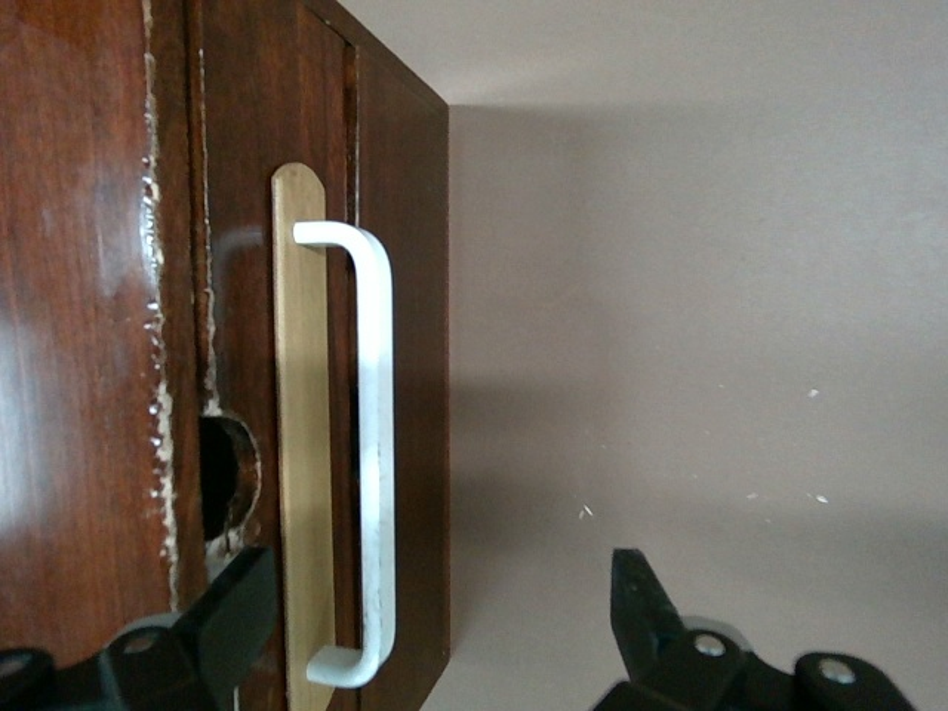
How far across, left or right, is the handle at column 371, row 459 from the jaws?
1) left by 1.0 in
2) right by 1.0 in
1
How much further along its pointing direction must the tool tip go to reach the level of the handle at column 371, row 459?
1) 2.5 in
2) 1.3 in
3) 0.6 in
2
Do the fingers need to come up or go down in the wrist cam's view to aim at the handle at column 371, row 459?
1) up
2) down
1
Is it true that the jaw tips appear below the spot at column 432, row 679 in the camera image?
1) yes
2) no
2
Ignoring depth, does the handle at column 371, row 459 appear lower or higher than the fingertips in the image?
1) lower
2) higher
2
